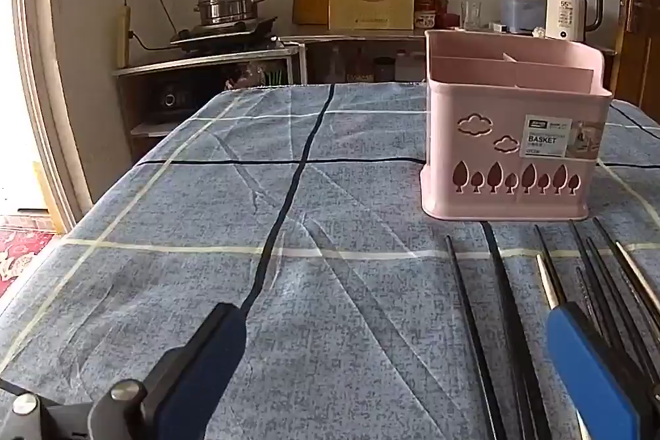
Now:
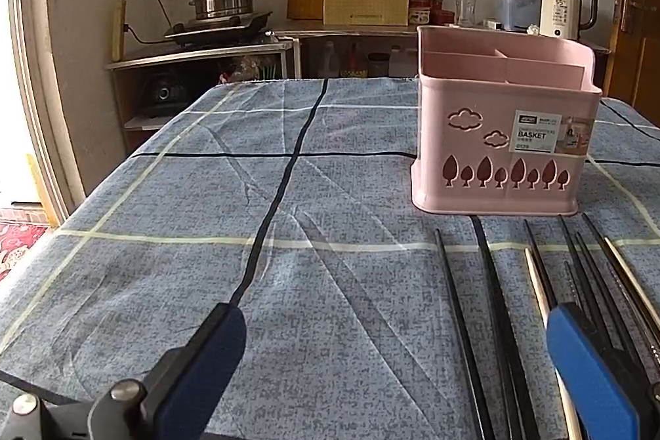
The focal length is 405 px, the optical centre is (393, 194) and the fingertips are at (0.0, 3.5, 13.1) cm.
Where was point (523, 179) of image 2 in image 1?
[533, 184]
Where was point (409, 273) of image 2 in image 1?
[421, 281]
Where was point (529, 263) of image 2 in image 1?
[541, 270]
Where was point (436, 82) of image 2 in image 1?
[445, 87]
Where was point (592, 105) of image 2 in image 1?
[602, 108]
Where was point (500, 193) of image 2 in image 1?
[511, 199]
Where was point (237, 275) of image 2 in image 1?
[245, 284]
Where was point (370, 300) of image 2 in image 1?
[381, 310]
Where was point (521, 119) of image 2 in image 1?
[531, 123]
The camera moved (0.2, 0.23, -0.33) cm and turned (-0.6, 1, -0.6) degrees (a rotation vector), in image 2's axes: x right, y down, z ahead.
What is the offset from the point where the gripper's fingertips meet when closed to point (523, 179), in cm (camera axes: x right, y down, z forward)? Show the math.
In image 1: (533, 184)
Lens distortion: small
With the camera's turn undone = (533, 184) rotated by (0.6, -1, 0.6) degrees = (525, 181)
Disparity in x = 525 − 523 = 2 px, too small to triangulate
Estimated depth ≈ 31.6 cm
Right of the camera ≈ 10.5 cm
Down from the camera ≈ -1.2 cm
From the fingertips = (right, down, depth) − fingertips = (10.5, -1.2, 31.6) − (0.0, 3.5, 13.1) = (10.5, -4.7, 18.5) cm
Would the fingertips close on that exact spot? no
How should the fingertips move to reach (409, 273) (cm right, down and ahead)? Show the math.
In image 1: (421, 281)
Lens distortion: small
With the camera's turn undone = (421, 281) rotated by (0.6, -1, 0.6) degrees = (413, 277)
Disparity in x = 413 − 409 = 4 px, too small to triangulate
Estimated depth ≈ 25.9 cm
Right of the camera = (x − centre x) × depth / focal length = (409 − 393) × 25.9 / 405 = 1.0 cm
Down from the camera = (y − centre y) × depth / focal length = (273 − 194) × 25.9 / 405 = 5.1 cm
From the fingertips = (right, down, depth) − fingertips = (1.0, 5.1, 25.9) − (0.0, 3.5, 13.1) = (1.0, 1.6, 12.8) cm
Would the fingertips close on that exact spot? no
